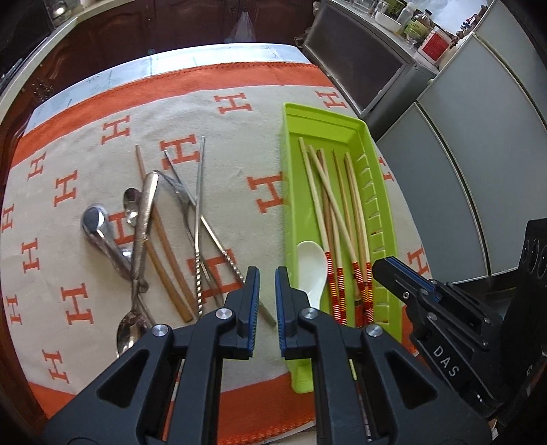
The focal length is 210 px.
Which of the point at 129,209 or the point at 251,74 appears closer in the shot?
the point at 129,209

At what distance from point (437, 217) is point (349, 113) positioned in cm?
43.4

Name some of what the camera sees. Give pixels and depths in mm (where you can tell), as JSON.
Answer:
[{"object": "orange-lettered cloth", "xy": [79, 192]}, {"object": "green tray", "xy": [356, 134], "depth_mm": 264}, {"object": "bamboo chopsticks", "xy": [328, 205], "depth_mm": 233}, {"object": "white spoon", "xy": [313, 264], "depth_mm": 205}]

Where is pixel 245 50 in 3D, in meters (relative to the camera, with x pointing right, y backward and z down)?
(-0.046, -0.340, -0.345)

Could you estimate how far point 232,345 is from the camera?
6.6cm

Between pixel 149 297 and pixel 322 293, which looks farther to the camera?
pixel 322 293

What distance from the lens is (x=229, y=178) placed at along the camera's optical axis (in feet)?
0.749

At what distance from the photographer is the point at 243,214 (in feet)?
0.717

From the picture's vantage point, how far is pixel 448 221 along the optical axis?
17.20 inches

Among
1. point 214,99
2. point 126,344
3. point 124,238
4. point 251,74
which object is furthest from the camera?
point 251,74

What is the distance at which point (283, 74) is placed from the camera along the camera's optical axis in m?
0.320

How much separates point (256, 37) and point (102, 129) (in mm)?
922

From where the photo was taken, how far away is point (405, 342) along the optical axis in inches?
7.62

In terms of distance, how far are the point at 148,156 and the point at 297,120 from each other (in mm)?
190

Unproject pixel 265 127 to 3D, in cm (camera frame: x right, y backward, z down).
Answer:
(-0.3, -26.4, -11.6)

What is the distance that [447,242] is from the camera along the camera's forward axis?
1.461 feet

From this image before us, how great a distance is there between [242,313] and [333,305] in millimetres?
150

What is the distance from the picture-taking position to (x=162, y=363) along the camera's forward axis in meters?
0.051
